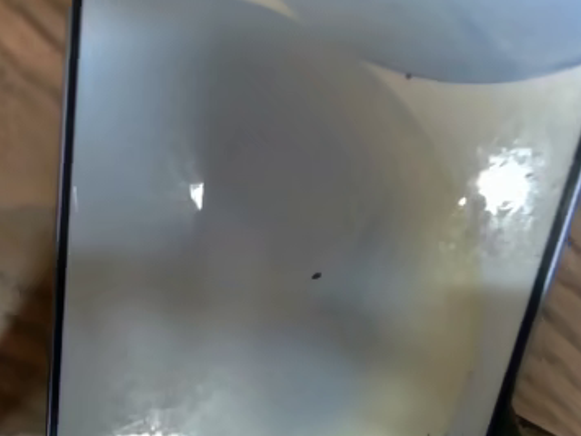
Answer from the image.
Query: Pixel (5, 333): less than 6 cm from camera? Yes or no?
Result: No
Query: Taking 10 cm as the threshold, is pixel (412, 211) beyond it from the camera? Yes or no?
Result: No
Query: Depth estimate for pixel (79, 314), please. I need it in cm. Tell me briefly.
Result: Maybe 8.9 cm.
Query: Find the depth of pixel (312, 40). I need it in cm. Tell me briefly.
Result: About 7.9 cm from the camera.
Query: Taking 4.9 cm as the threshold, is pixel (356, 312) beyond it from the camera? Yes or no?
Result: Yes
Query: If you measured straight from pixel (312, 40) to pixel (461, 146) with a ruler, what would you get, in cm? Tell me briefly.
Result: Just about 2.7 cm.
